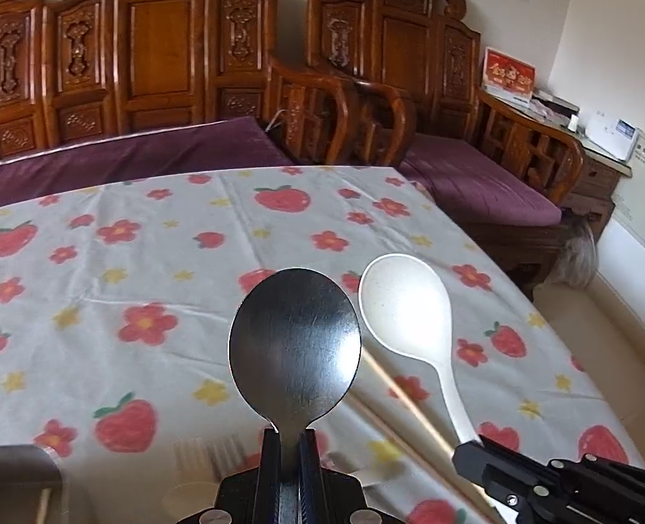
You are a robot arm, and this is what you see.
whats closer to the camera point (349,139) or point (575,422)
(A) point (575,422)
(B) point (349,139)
A

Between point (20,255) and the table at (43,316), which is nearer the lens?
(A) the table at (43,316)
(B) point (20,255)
A

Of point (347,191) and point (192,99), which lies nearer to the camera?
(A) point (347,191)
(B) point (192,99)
A

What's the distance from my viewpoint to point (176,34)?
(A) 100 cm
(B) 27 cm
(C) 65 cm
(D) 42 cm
A

